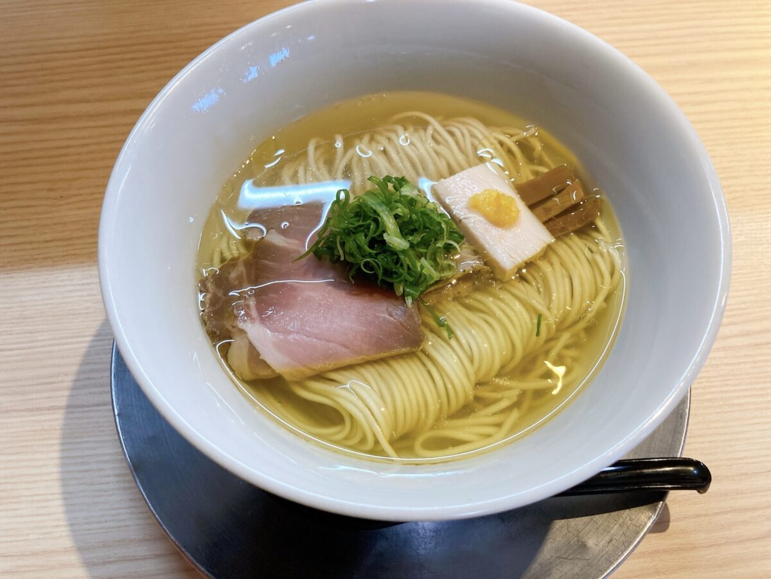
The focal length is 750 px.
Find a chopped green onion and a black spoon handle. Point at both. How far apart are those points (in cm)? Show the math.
Chopped green onion: at (390, 237), depth ≈ 25.1 cm
Black spoon handle: at (646, 478), depth ≈ 23.7 cm
Gap in the image plane ≈ 11.2 cm
Depth gap = 25.1 - 23.7 = 1.4 cm
Straight-line distance = sqrt(gap in the image plane^2 + depth gap^2) = sqrt(11.2^2 + 1.4^2) = 11.3 cm
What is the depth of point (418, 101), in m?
0.305
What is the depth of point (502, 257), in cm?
27.4
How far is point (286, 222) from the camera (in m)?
0.280
